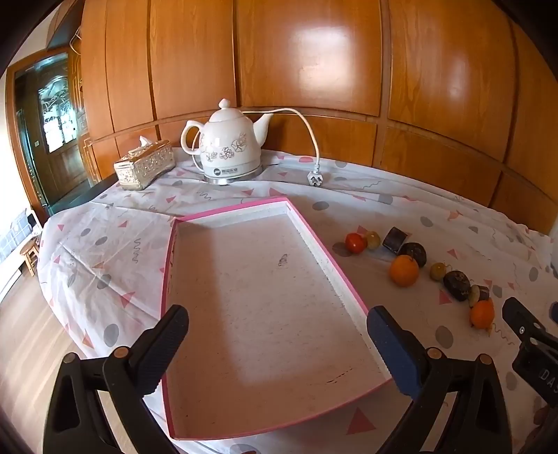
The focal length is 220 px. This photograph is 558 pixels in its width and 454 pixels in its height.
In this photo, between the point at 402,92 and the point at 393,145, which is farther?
the point at 393,145

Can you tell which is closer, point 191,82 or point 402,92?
point 402,92

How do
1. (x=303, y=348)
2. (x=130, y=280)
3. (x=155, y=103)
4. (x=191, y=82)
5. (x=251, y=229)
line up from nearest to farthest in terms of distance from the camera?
(x=303, y=348) → (x=130, y=280) → (x=251, y=229) → (x=191, y=82) → (x=155, y=103)

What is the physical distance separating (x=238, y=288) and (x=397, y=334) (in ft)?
0.621

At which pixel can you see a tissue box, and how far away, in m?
[145, 168], 0.487 m

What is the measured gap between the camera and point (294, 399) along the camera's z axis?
0.142m

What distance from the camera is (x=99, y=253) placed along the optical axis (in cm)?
29.2

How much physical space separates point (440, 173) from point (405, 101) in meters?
0.199

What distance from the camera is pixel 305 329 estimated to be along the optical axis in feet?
0.639

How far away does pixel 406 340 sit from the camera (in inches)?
2.63

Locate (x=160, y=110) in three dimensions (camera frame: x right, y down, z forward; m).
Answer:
(-0.419, -0.477, 0.578)

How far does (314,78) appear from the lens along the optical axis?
39.0cm

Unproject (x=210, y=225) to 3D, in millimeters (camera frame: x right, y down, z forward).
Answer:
(-105, -28, 325)

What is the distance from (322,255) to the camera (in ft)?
0.813

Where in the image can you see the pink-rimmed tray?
(273, 291)

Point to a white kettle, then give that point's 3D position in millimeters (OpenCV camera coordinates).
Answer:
[230,147], at (-98, -204, 416)

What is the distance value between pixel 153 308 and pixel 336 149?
1.667 ft

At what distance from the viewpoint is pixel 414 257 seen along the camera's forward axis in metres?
0.252

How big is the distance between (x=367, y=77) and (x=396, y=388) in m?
0.554

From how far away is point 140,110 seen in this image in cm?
59.7
